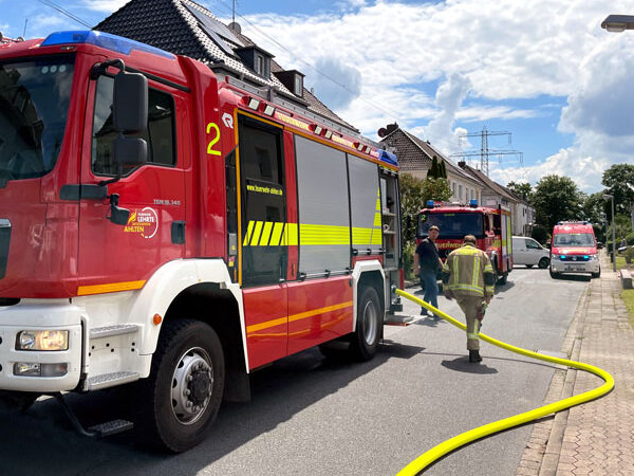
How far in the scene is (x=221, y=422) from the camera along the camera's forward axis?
18.5 feet

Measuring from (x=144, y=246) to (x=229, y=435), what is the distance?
1866 millimetres

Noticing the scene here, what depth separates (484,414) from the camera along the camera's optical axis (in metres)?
6.09

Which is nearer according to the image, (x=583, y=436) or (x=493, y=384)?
(x=583, y=436)

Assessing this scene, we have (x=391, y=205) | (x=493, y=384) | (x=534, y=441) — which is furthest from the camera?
(x=391, y=205)

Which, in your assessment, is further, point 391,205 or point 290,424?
point 391,205

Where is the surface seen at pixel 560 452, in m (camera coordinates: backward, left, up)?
(-4.96, -1.87, -1.65)

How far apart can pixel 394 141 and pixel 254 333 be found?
47770 mm

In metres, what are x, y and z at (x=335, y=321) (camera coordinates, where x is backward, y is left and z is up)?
(-7.39, -0.21, -0.97)

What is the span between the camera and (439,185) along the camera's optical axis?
2864 cm

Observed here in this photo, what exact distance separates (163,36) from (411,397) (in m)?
20.8

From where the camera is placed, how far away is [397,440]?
5207 mm

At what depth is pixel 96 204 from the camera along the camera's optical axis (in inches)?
159

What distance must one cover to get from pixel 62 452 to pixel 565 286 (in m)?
21.7

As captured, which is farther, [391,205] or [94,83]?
[391,205]

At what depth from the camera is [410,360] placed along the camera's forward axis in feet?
28.7

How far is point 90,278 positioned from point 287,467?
6.39ft

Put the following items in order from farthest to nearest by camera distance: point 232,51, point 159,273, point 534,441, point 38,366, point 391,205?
point 232,51 > point 391,205 > point 534,441 > point 159,273 > point 38,366

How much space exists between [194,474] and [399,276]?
620 centimetres

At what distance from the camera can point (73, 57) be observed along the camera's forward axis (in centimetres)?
410

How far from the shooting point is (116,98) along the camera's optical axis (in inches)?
158

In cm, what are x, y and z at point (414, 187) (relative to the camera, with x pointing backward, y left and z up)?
(-2780, -424, 219)

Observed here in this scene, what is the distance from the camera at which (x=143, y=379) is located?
14.4 feet
